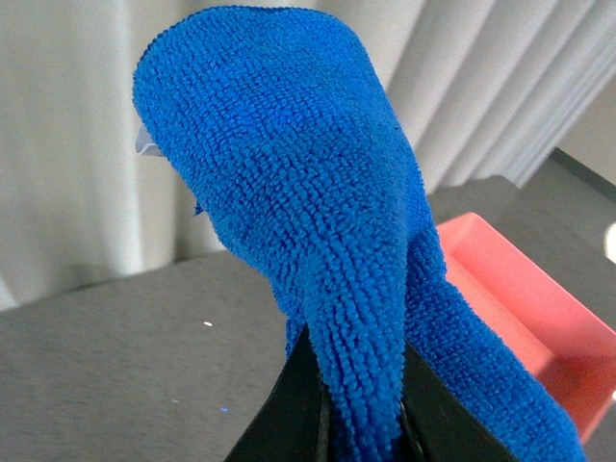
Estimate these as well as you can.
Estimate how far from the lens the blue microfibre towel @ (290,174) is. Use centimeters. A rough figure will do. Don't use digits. Nine centimetres.
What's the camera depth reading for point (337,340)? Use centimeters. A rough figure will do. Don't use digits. Seven centimetres.
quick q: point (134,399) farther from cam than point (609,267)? No.
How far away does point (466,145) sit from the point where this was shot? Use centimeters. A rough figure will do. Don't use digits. Seventy-nine centimetres.
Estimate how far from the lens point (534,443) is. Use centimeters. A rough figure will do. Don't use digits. Ten centimetres.
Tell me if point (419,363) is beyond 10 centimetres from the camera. No.
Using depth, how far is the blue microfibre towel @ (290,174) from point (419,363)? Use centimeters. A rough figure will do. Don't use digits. Five centimetres.
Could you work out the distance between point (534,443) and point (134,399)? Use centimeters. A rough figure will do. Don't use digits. Forty-four centimetres.
